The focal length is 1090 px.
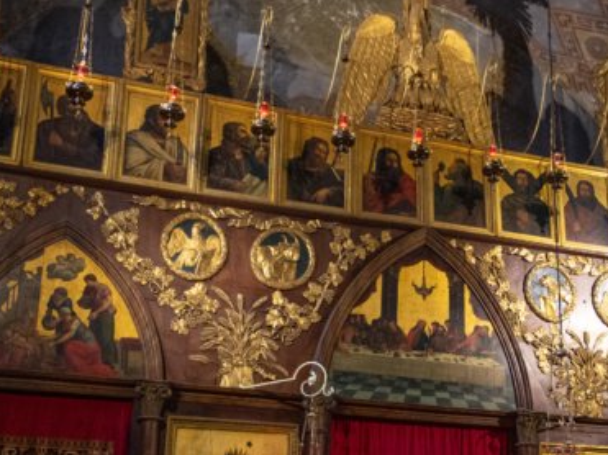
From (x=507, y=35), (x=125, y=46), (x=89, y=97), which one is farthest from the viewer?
(x=507, y=35)

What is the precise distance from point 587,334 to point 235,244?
4.19m

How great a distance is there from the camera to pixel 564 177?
37.2 ft

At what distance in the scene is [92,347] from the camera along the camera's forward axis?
34.7ft

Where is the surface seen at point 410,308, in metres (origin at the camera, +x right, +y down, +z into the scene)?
(1.16, 0.88, 11.76)

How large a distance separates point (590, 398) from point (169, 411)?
15.5ft

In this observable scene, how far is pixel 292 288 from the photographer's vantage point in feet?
37.3

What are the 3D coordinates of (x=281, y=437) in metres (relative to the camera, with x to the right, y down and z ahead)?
(-0.23, 2.10, 10.81)

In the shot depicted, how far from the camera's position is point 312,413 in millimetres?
10722

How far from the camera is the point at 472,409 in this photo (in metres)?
11.6

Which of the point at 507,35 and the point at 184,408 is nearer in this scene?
the point at 184,408

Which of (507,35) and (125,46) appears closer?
(125,46)

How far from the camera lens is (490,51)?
14.6 metres

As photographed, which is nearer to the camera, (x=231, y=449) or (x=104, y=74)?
(x=231, y=449)

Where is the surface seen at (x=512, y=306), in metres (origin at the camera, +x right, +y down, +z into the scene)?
(2.34, 0.89, 12.05)

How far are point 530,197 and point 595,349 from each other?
194 cm

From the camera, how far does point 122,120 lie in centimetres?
1140

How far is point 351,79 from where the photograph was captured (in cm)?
1328

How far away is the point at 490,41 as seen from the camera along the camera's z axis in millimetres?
14662

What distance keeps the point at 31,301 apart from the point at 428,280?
4171 millimetres

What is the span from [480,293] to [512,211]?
1.14 m

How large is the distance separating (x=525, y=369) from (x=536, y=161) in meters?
2.55

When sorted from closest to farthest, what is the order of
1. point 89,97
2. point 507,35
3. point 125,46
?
point 89,97
point 125,46
point 507,35
